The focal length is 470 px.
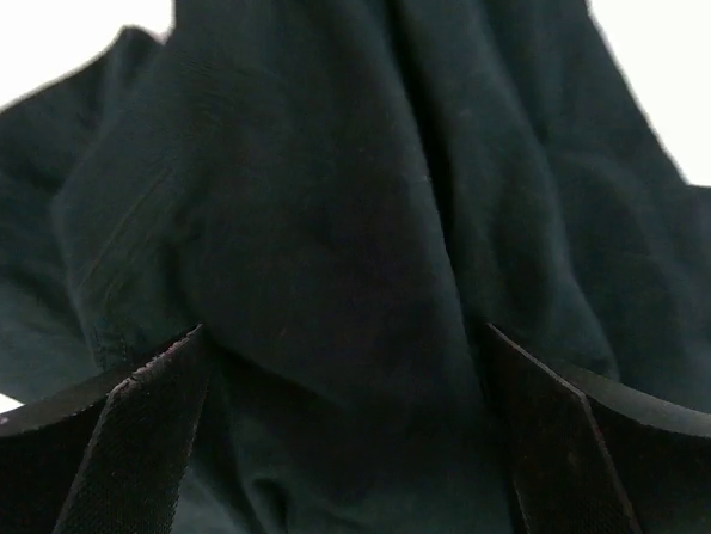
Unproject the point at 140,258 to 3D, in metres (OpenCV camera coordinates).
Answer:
(-0.067, -0.003, 0.145)

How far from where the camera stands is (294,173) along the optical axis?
0.14 meters

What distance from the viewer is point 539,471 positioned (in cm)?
10.4

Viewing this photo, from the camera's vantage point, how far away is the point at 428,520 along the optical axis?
0.448 feet

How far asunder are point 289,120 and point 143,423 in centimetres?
9.2

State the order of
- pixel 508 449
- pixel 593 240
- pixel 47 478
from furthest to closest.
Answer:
pixel 593 240 > pixel 508 449 > pixel 47 478

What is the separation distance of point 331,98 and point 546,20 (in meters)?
0.08

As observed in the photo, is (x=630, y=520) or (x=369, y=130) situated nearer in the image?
(x=630, y=520)

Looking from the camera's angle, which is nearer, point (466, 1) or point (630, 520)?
point (630, 520)

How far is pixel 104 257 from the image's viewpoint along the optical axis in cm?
14.7

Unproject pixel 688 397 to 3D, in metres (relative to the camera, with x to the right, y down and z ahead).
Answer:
(0.113, 0.044, 0.157)

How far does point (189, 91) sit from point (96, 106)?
0.137 feet

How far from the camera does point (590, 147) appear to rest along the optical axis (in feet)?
0.53

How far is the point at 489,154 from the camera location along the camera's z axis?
14.4 cm

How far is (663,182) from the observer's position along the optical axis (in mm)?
165

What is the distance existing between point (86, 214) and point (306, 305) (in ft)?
0.26

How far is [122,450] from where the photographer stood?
90mm

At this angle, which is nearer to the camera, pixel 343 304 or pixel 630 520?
pixel 630 520

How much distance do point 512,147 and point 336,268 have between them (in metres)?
0.07

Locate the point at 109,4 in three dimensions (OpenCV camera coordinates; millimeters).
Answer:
(-86, -92, 162)

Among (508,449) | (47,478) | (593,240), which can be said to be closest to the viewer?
(47,478)

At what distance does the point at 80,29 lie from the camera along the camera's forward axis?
16.3 cm

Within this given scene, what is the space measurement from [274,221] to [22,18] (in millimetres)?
117
